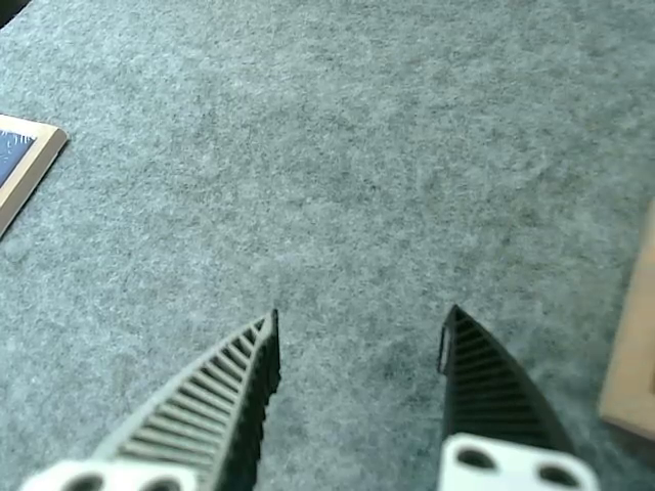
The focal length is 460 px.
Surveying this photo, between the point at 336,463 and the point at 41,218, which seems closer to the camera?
the point at 336,463

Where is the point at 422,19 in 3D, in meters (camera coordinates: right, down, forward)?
(0.043, -0.101, 0.206)

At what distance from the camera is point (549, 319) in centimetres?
14.2

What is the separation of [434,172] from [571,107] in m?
0.055

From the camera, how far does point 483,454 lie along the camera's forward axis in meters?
0.072

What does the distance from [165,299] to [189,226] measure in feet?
0.101

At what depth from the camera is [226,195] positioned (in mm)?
189

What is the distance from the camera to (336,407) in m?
0.145

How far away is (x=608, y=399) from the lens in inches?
5.05

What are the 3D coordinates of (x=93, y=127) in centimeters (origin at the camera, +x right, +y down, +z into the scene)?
(-11.1, -5.8, 22.3)

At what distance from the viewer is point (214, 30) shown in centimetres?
23.4

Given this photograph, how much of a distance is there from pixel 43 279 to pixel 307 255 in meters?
0.112

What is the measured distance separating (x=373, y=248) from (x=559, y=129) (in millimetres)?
80

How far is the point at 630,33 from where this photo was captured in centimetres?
17.9

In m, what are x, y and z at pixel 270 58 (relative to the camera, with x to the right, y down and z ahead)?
(-0.026, -0.089, 0.217)

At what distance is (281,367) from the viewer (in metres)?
0.153

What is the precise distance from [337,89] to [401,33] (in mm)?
40

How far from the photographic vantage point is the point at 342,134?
0.621 feet

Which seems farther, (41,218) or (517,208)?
(41,218)

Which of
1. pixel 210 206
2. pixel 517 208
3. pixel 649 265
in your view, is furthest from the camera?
pixel 210 206

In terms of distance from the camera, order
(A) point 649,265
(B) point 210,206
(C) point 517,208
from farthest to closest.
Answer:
(B) point 210,206 > (C) point 517,208 > (A) point 649,265

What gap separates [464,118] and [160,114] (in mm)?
137

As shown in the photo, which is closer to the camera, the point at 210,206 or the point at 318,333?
the point at 318,333
